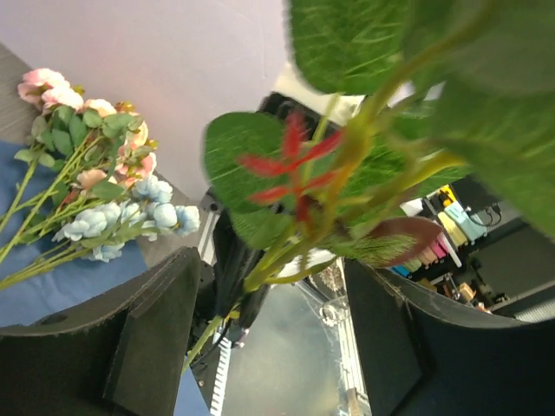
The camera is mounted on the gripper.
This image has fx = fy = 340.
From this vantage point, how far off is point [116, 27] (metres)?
0.632 m
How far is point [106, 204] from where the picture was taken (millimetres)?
521 mm
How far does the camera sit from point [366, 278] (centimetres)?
11.1 cm
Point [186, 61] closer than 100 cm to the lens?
yes
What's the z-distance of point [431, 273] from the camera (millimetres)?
4633 mm
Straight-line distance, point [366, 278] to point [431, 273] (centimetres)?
504.3 cm
